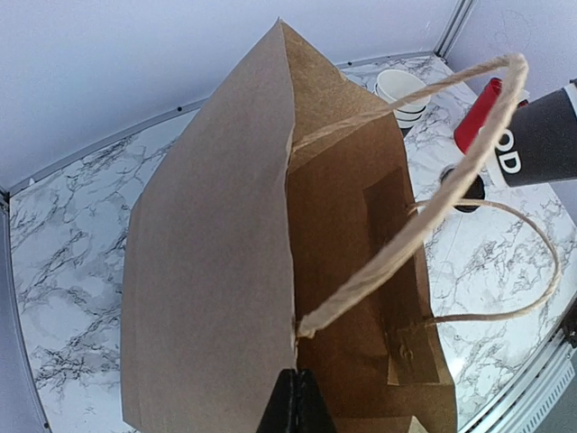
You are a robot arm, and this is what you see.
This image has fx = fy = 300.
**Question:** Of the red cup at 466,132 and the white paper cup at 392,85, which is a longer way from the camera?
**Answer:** The red cup.

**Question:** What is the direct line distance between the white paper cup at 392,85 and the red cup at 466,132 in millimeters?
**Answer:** 216 mm.

